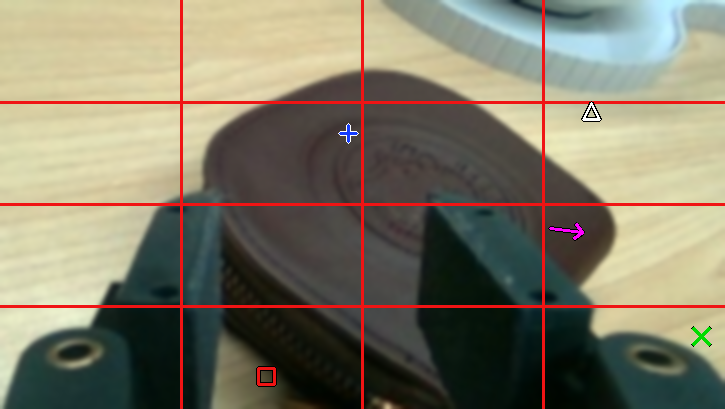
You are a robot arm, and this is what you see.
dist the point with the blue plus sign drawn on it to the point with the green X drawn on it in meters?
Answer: About 0.124 metres, straight-line.
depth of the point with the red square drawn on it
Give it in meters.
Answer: Looks like 0.150 metres.
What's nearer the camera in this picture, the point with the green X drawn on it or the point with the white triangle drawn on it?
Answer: The point with the green X drawn on it is closer.
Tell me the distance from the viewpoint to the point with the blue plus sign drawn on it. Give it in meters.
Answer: It's about 0.174 metres away.
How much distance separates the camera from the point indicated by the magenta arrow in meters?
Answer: That's 0.182 metres.
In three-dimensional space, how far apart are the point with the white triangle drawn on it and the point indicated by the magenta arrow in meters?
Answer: The distance is about 0.122 metres.
